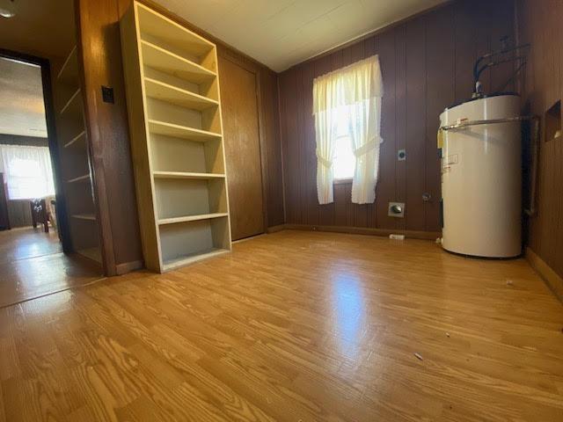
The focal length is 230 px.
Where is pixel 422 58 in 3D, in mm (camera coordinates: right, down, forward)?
(1362, -1472, 2242)

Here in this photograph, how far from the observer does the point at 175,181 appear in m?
2.04

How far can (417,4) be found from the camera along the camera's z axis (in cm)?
213

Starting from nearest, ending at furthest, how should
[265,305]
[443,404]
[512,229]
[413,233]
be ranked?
[443,404], [265,305], [512,229], [413,233]

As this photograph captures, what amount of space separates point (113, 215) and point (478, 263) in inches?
100

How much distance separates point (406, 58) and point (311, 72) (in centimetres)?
112

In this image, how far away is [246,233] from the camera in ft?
9.35

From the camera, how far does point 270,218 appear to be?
319 centimetres

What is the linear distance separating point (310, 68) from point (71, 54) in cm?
243

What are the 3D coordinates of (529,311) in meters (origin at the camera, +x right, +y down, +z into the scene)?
(1.00, 0.41, 0.94)

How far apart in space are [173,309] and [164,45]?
2143 mm

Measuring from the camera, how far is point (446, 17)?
83.3 inches

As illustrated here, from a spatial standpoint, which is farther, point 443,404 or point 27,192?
point 27,192

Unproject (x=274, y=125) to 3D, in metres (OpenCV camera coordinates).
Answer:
(-0.11, -1.22, 3.30)

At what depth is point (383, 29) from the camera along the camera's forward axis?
7.91 feet

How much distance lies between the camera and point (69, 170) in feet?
8.18

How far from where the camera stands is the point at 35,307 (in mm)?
1218

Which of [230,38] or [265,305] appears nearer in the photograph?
[265,305]

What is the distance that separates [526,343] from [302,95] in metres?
3.11

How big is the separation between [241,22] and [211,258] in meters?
2.33

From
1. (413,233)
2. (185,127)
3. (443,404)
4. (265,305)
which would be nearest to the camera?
(443,404)

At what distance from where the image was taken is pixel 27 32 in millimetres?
2131

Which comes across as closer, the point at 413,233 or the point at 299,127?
the point at 413,233
